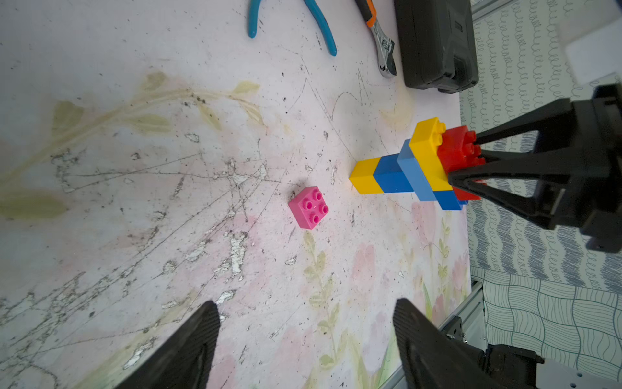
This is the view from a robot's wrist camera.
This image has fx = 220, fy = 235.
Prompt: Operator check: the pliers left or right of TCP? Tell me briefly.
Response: Left, no doubt.

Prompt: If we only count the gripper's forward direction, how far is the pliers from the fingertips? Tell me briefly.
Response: 19.7 cm.

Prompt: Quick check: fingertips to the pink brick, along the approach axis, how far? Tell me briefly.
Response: About 13.1 cm along the axis.

